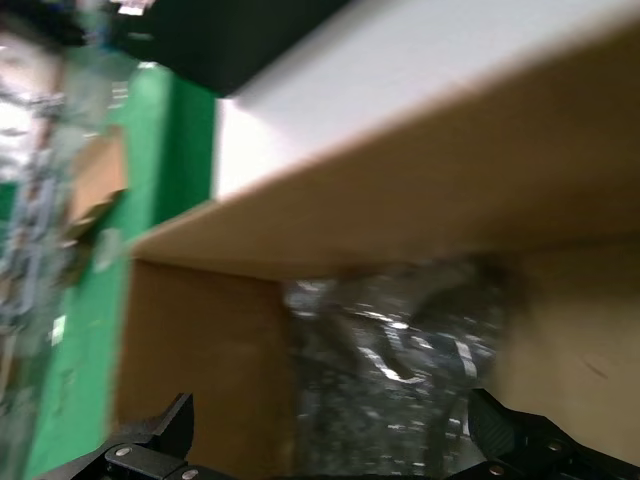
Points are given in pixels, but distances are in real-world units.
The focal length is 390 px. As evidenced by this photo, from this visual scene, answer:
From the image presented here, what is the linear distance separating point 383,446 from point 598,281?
0.155 meters

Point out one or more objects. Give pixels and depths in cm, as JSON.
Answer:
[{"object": "box wall", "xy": [400, 200], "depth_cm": 16.1}, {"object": "bag", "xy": [400, 351], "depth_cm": 25.4}]

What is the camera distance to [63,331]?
3.376ft

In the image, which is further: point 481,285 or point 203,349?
point 203,349

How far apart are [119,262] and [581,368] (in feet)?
2.654

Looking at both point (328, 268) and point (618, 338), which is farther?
point (328, 268)

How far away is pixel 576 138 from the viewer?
11.6 centimetres

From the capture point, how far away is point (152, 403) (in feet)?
0.775

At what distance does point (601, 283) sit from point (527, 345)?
0.162 feet

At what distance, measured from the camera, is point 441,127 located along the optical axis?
11.1 centimetres

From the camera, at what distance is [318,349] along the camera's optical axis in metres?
0.295

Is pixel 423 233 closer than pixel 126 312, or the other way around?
pixel 423 233

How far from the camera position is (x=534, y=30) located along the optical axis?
0.253 metres

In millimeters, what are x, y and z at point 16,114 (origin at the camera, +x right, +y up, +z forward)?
(-4894, 2011, 6311)

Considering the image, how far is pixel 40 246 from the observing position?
18.555 ft

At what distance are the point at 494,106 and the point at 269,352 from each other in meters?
0.252

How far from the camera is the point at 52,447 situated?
877mm

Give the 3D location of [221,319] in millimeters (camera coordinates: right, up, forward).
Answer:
(-68, -58, 280)
